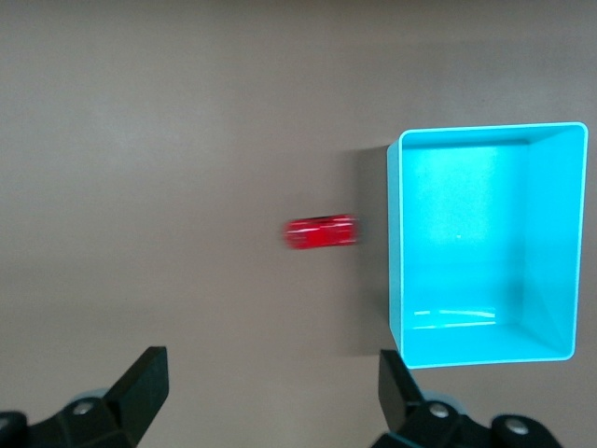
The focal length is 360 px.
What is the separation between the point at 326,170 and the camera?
554 millimetres

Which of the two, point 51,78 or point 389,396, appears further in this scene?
point 51,78

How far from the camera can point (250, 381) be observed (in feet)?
1.962

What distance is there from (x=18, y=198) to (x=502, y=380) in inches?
32.91

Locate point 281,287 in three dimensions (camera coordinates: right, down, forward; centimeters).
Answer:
(-3.1, 10.0, 57.8)

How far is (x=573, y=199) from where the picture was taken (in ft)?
1.542

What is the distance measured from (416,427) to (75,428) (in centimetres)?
9.3

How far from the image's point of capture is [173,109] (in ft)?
1.765

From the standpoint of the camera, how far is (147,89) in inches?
21.01

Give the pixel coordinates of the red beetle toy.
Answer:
[320,232]

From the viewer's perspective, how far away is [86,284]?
57.3 cm

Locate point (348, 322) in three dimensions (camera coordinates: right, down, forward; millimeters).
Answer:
(78, 158, 588)

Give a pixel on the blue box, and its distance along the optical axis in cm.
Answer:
(465, 243), 57.0 cm

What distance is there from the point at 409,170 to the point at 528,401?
1.461 ft

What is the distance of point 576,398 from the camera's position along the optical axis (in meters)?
0.606

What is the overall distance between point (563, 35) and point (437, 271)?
396mm

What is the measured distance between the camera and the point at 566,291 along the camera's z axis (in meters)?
0.485

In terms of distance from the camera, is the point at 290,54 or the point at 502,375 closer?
the point at 290,54
